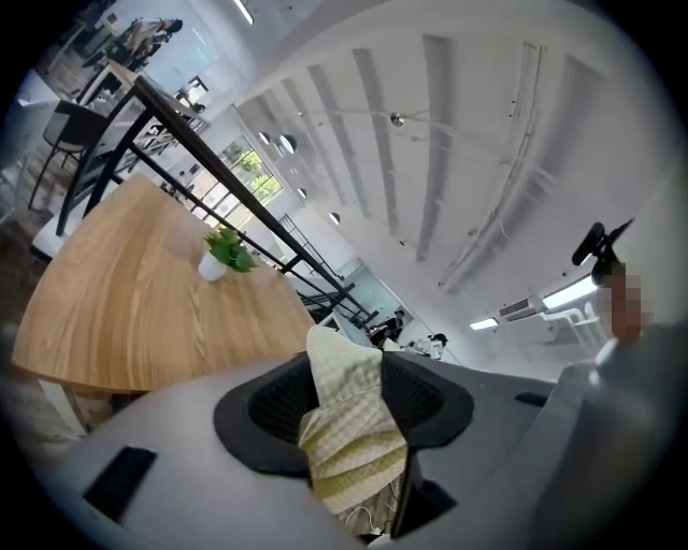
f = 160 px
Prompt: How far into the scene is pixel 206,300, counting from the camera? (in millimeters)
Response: Around 418 millimeters.

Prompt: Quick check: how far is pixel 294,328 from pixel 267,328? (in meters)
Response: The distance is about 0.228 meters.

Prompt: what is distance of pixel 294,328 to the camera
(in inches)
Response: The camera is 32.6 inches from pixel 294,328.

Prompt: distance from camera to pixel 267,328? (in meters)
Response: 0.617 meters from the camera.

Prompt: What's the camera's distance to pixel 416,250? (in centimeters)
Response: About 503.1 centimeters.

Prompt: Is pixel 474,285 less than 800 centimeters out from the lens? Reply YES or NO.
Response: YES

